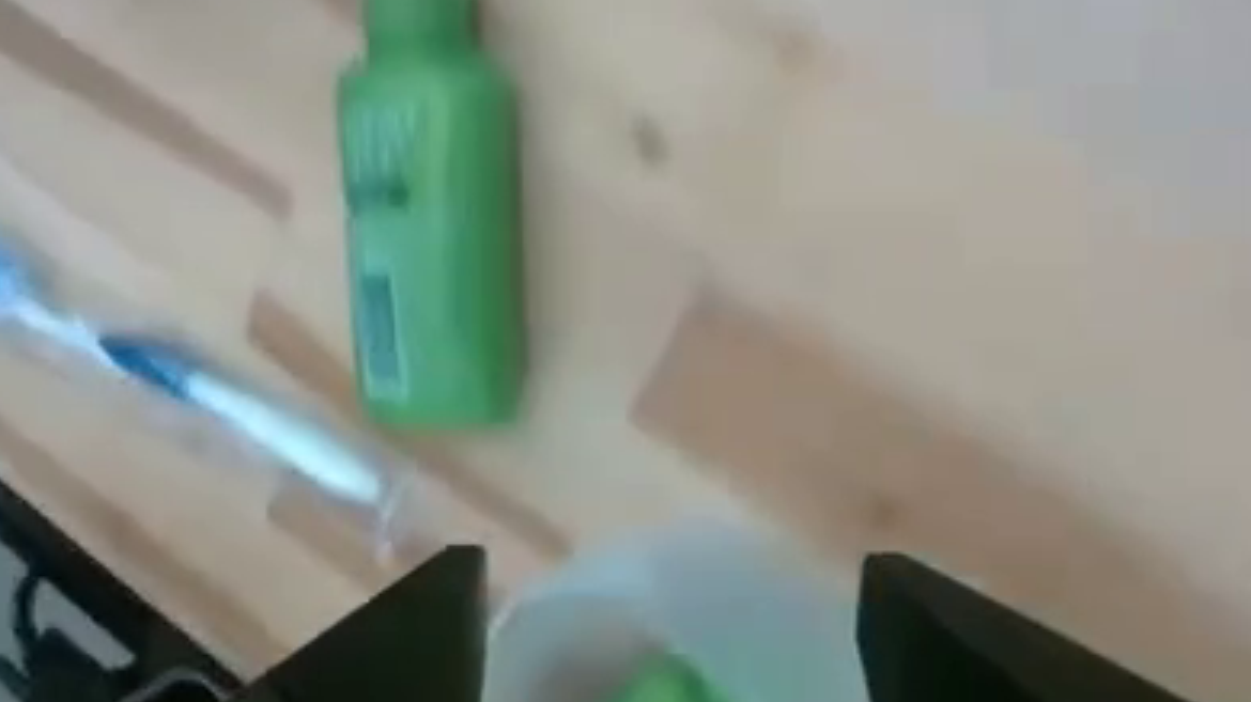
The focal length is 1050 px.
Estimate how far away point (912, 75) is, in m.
0.198
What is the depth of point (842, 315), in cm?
21.5
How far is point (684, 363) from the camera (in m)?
0.231
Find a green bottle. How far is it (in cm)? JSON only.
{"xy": [428, 100], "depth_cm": 21.5}
